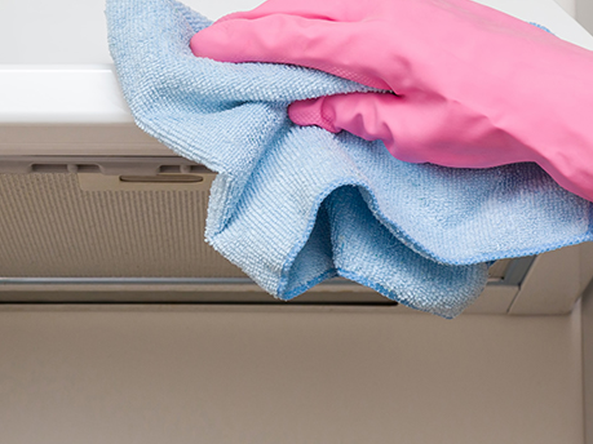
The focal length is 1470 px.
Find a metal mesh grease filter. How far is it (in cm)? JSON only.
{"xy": [1, 226], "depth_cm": 92.2}
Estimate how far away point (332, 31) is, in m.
0.681
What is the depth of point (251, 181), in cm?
69.1
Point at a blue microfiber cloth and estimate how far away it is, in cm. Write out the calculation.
Position in the image: (324, 177)
Opposite edges: (114, 62), (583, 240)
Apparent size = √((583 - 114)² + (240 - 62)²) = 502 px
True size ≈ 23.5 cm
Depth = focal length × true size / apparent size = 1470 × 23.5 / 502 = 68.8 cm
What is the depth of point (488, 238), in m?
0.684
